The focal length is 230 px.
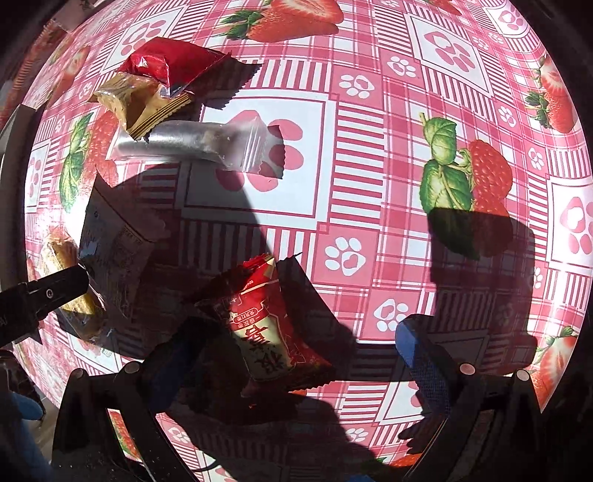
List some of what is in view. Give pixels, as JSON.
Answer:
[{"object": "silvery clear packet", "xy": [192, 142]}, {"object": "red wrapper", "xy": [166, 63]}, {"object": "tan biscuit packet", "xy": [145, 103]}]

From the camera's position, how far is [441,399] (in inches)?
2.13

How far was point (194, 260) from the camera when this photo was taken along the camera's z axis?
0.111 metres

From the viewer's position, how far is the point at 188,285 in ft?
0.368

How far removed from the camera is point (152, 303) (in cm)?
11.2
